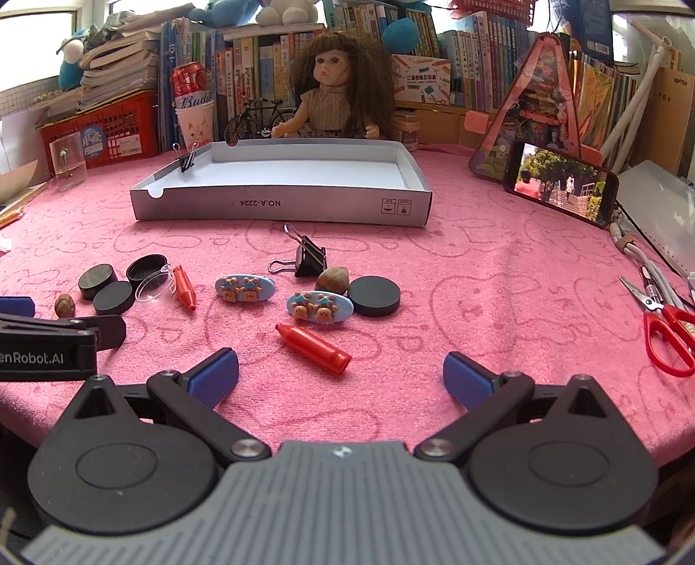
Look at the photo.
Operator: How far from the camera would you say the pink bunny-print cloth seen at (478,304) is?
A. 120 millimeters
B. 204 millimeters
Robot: B
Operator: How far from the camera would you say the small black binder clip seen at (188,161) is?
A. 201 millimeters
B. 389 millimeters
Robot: B
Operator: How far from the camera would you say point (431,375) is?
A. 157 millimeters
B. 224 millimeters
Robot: A
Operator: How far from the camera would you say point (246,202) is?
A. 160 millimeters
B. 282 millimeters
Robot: B
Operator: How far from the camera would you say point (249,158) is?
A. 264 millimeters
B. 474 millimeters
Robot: B
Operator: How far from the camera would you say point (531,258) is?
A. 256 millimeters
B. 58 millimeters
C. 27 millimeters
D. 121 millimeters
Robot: A
